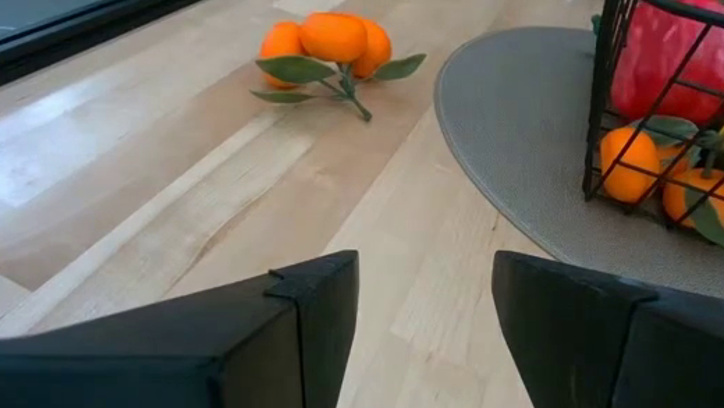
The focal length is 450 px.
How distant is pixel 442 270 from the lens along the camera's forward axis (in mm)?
233

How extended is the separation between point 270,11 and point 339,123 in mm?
180

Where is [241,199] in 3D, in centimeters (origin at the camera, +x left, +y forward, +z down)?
(6.6, 25.3, -0.2)

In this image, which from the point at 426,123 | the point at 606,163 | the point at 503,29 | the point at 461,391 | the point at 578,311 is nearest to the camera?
the point at 578,311

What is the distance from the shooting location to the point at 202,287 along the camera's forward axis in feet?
0.694

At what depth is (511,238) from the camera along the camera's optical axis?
0.252 metres

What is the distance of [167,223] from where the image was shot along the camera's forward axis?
0.778 ft

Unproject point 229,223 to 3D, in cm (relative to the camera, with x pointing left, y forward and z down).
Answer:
(6.9, 24.1, 1.0)

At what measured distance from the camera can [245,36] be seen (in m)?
0.383

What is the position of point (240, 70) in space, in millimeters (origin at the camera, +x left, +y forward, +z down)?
(92, 347, -102)

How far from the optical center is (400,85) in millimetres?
356

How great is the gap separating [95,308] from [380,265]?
129mm

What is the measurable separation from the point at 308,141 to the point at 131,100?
0.122 metres

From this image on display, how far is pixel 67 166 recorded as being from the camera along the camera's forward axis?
25.8cm

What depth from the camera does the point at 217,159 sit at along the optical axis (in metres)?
0.274

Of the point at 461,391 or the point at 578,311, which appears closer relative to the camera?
the point at 578,311

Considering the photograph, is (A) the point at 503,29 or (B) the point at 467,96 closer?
(B) the point at 467,96

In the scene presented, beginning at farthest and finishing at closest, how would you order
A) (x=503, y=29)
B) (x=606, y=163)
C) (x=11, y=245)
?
1. (x=503, y=29)
2. (x=606, y=163)
3. (x=11, y=245)

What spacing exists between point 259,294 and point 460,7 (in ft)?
1.627

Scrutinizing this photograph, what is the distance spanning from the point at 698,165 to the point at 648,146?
3.2 cm

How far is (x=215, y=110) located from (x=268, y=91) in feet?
0.141

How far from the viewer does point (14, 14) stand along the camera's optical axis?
187.3cm
